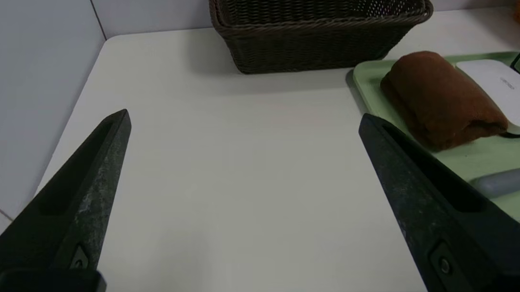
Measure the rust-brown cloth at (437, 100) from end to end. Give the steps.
True span ≈ 12.8 cm
Endpoints: (401, 58), (472, 140)
Apparent span = sqrt((472 - 401)^2 + (140 - 58)^2) = 108 px
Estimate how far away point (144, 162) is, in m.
0.39
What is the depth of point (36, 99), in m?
0.39
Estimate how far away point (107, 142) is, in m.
0.10
